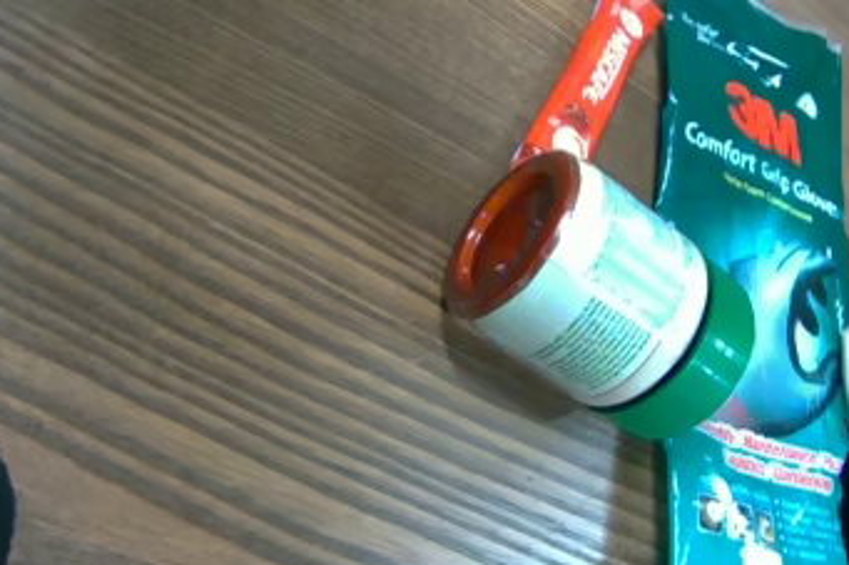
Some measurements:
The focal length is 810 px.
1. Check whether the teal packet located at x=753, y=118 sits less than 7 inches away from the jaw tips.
no
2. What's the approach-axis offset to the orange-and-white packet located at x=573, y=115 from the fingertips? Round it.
24 centimetres
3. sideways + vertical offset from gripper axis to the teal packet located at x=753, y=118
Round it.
right: 16 centimetres; down: 7 centimetres
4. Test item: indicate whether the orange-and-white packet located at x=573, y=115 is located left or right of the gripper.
right
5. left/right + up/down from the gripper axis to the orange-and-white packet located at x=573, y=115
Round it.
right: 6 centimetres; down: 5 centimetres
